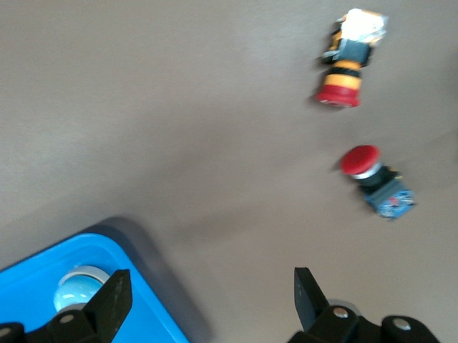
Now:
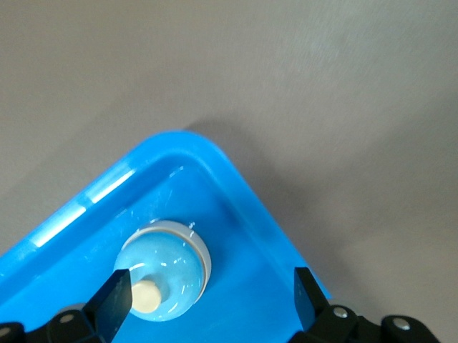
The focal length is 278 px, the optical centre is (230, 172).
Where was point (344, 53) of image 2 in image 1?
[199, 194]
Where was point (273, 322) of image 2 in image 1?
[148, 323]
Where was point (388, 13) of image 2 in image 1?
[225, 178]
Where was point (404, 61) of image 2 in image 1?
[231, 204]
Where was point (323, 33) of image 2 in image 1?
[188, 182]
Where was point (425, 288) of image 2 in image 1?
[232, 313]
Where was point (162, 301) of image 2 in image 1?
hidden
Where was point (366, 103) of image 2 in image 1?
[208, 222]
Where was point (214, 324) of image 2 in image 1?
hidden
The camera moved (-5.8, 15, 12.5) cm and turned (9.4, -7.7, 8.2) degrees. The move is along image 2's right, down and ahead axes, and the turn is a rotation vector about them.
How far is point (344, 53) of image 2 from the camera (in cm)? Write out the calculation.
Same point in image 1: (199, 194)
Lens distortion: small
With the camera's turn undone = (199, 194) rotated by (-9.4, 7.7, -8.2) degrees = (243, 242)
Parallax in y = 242 - 53 = 189 px
Pixels from centre = 242 - 172 = 70 px
Depth = (focal length * move down - pixels from centre * move ahead) / parallax = (278 * 15 - 70 * 12.5) / 189 = (4170 - 875) / 189 = 3295 / 189 = 17.4 cm
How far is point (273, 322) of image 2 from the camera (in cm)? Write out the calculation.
Same point in image 1: (148, 323)
Lens distortion: small
With the camera's turn undone = (148, 323) rotated by (-9.4, 7.7, -8.2) degrees = (208, 392)
Parallax in y = 392 - 322 = 70 px
Pixels from centre = 392 - 172 = 220 px
Depth = (focal length * move down - pixels from centre * move ahead) / parallax = (278 * 15 - 220 * 12.5) / 70 = (4170 - 2750) / 70 = 1420 / 70 = 20.3 cm
